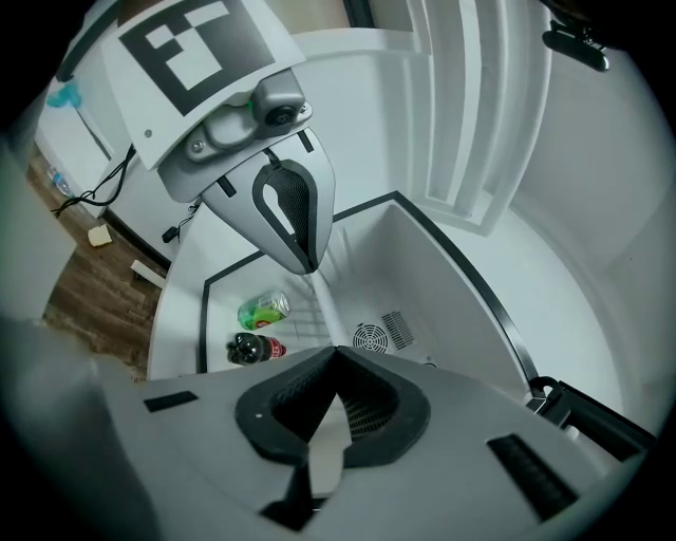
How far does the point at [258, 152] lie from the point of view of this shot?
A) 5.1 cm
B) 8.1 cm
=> B)
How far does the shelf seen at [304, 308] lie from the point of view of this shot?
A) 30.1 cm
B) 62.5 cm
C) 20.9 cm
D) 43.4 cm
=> D)
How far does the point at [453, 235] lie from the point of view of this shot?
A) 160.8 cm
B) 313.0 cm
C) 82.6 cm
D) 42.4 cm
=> C)
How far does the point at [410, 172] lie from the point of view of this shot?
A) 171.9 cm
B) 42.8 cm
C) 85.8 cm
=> C)
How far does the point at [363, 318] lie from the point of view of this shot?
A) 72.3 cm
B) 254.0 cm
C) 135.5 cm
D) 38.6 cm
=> D)
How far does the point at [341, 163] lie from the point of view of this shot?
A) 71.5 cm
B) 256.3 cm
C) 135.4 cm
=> A)
